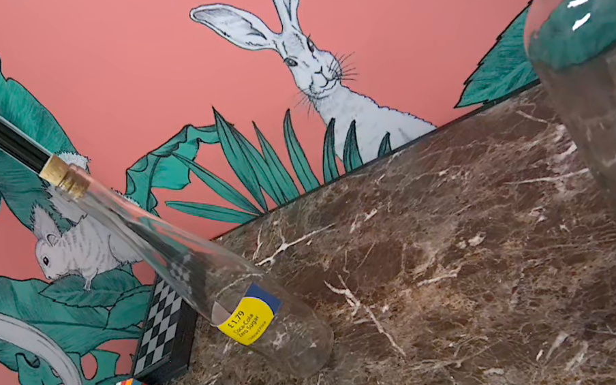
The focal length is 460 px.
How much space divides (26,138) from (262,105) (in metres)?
0.483

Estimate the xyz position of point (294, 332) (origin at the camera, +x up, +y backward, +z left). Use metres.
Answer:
(-0.139, -0.467, 0.015)

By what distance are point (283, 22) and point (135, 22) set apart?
0.666 ft

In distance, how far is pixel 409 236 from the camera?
0.534m

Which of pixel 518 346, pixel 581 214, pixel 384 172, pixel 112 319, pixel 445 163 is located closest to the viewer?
pixel 518 346

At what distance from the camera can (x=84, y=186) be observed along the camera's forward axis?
0.371 m

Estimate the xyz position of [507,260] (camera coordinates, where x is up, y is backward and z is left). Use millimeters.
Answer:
(-61, -432, -176)

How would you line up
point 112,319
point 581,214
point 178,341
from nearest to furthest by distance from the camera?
point 581,214 → point 178,341 → point 112,319

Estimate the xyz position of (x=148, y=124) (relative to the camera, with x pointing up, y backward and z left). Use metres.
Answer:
(0.100, -0.755, 0.265)

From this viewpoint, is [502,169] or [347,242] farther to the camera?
[347,242]

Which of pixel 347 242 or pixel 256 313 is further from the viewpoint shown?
pixel 347 242

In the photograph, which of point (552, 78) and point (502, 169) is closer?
point (552, 78)

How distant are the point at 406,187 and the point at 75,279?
0.642m

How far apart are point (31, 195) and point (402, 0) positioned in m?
0.709

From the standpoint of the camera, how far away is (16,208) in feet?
2.623

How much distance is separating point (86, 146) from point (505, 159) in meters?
0.683

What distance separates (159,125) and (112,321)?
0.389 metres

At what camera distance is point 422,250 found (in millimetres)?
507

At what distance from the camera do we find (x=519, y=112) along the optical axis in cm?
53.6

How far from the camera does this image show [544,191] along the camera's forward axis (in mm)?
452

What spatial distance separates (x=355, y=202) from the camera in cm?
63.8

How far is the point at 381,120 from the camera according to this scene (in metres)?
0.664

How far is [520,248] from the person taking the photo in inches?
16.95
